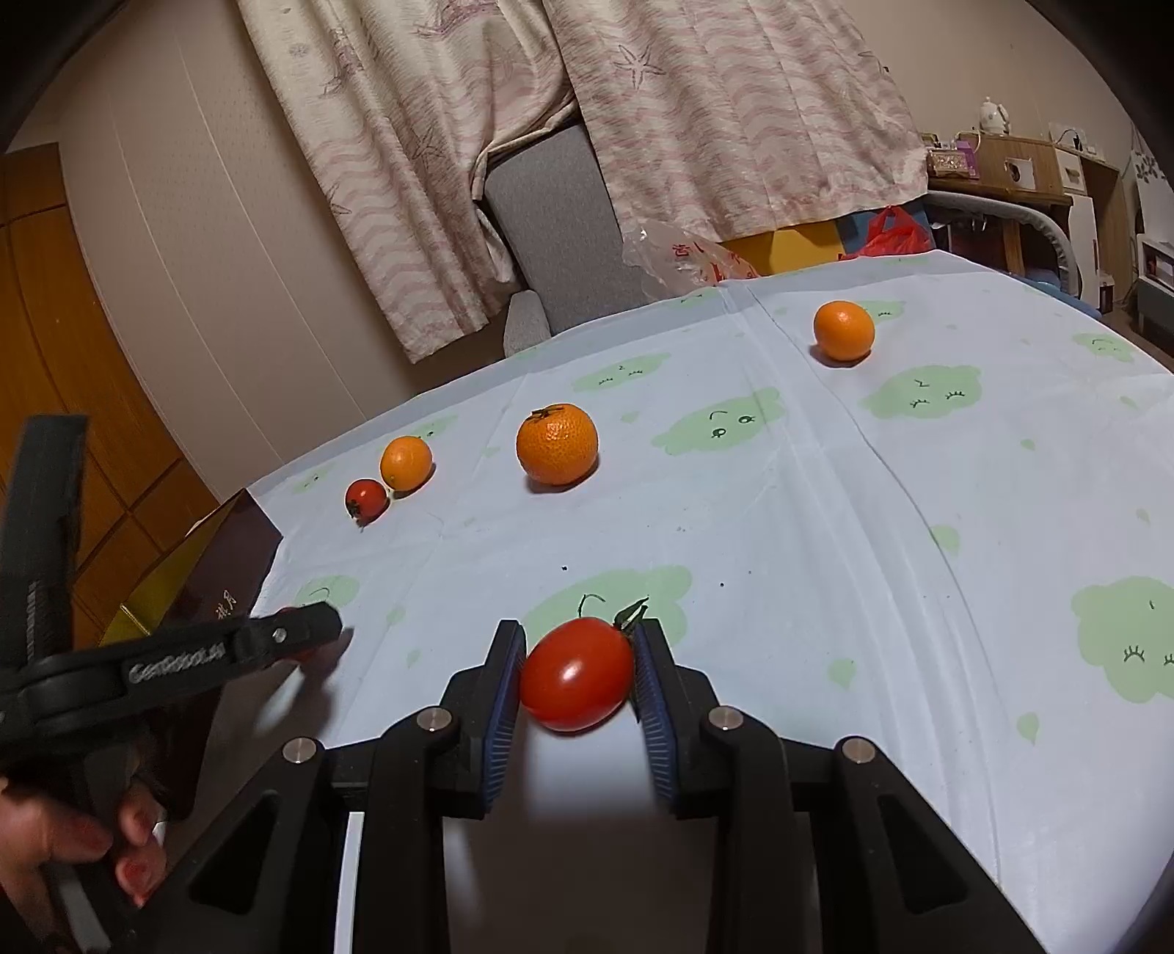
Not the length, the width: how wide is the small orange citrus fruit at <556, 439>?
(A) 170mm
(B) 358mm
(C) 80mm
(D) 38mm
D
How far off is the red oval tomato at <577, 677> from whoever took this picture?
(A) 16mm
(B) 30mm
(C) 104mm
(D) 56mm
C
Work out how far the small orange citrus fruit at <556, 439> is from the camera's viewpoint.
(A) 429mm
(B) 203mm
B
